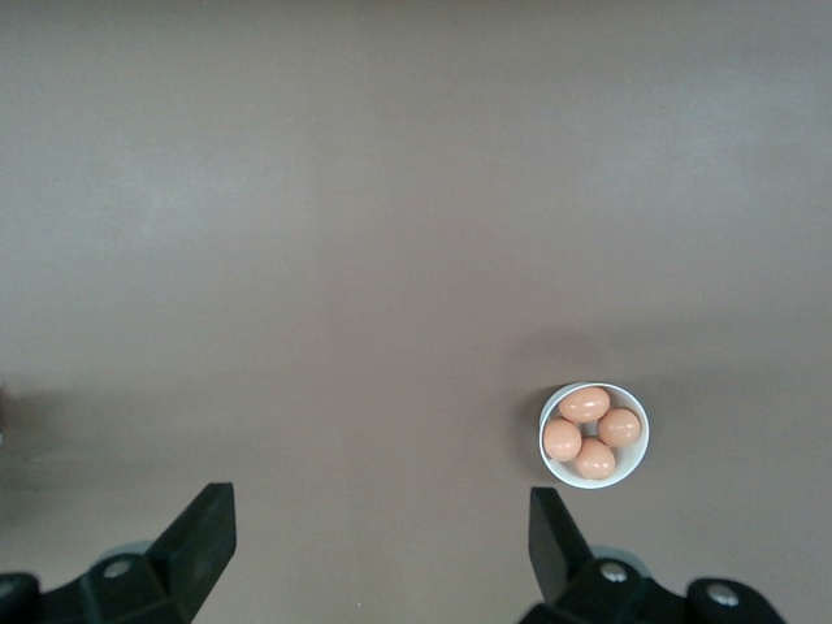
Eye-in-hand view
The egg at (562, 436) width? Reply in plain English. The egg at (562, 436) measures 3.9 cm across.
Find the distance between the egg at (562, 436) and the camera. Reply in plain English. The camera sees the egg at (562, 436) at a depth of 52.9 cm.
